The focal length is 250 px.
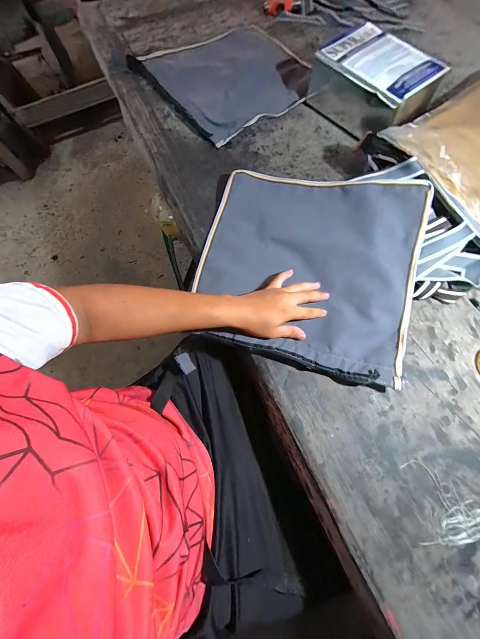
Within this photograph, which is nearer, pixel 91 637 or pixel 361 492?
pixel 91 637

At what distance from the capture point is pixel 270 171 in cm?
56.8

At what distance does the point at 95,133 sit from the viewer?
177.0cm

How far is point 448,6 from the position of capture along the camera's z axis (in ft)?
2.553

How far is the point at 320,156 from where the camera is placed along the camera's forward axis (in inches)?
23.03

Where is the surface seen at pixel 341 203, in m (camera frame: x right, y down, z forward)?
(0.191, -0.218, 0.474)

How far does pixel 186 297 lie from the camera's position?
1.241ft

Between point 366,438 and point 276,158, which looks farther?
point 276,158

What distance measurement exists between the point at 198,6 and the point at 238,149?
26.45 inches

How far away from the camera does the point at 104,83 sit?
1.661 meters

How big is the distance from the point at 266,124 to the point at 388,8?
26.47 inches

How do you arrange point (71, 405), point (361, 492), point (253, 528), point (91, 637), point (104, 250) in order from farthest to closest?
point (104, 250) → point (253, 528) → point (361, 492) → point (71, 405) → point (91, 637)

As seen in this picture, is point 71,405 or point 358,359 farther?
point 358,359

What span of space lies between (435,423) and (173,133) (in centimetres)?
80.6

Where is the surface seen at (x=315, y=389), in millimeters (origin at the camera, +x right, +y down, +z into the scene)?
(122, 113, 406)

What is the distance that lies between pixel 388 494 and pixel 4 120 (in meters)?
2.711

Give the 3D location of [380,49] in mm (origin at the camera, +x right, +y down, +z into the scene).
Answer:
(296, -572, 532)

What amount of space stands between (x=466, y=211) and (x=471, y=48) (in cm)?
69.7

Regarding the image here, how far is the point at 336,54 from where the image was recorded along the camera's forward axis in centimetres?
55.1

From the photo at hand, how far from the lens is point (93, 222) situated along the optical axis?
156.6 cm

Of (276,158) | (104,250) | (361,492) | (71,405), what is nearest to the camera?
(71,405)

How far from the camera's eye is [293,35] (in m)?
0.770

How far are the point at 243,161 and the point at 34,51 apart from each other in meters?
1.837
